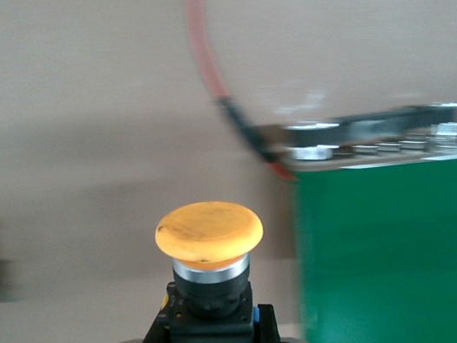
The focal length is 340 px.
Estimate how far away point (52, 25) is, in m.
0.22
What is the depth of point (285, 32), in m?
0.23
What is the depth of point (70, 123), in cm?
24.7
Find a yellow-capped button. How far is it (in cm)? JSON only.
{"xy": [210, 233], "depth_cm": 11.6}
